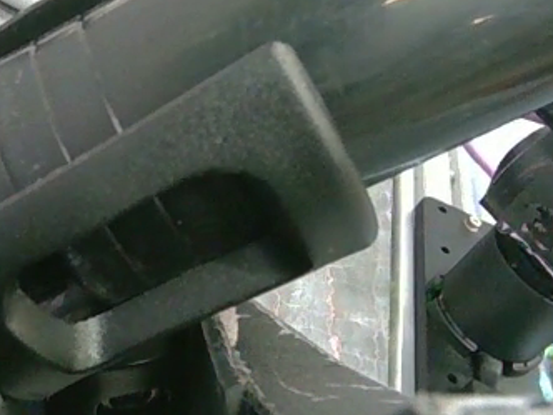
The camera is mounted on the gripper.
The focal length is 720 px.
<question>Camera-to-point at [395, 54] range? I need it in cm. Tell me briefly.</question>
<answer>Depth: 7 cm.</answer>
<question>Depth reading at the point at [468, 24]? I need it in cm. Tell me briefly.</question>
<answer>I'd estimate 7 cm.</answer>
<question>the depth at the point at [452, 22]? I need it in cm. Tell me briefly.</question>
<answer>Approximately 7 cm.</answer>
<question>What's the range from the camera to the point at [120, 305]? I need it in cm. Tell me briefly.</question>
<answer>About 8 cm.</answer>
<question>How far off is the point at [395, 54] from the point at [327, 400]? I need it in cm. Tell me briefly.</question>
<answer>approx 3 cm</answer>
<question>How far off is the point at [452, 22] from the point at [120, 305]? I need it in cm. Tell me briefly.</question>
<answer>Looks like 4 cm.</answer>
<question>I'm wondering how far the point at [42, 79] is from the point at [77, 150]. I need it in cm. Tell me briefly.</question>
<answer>My estimate is 1 cm.</answer>
